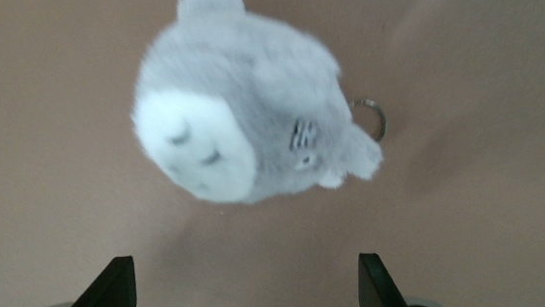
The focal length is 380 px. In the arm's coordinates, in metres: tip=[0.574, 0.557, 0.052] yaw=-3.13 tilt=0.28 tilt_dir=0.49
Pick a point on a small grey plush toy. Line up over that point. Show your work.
Small grey plush toy: pixel (243, 117)
Going straight down, the gripper lands at: (275, 206)
Offset right in the picture ≈ 0.004 m
Offset up in the picture ≈ 0.067 m
Picture right, in the arm's axes = (cos(yaw), sin(yaw)) = (cos(-3.13), sin(-3.13)) = (-1.000, -0.012)
Picture up, in the arm's axes = (-sin(yaw), cos(yaw)) = (0.012, -1.000)
Move = offset right × picture right + offset up × picture up = 0.004 × (-1.000, -0.012) + 0.067 × (0.012, -1.000) = (-0.003, -0.067) m
Goal = tip + move = (0.574, 0.557) + (-0.003, -0.067) = (0.571, 0.490) m
Length of the move = √((-0.003)² + (-0.067)²) = 0.067 m
Lined up before moving (within 0.02 m)? 0.067 ≥ 0.02, so no
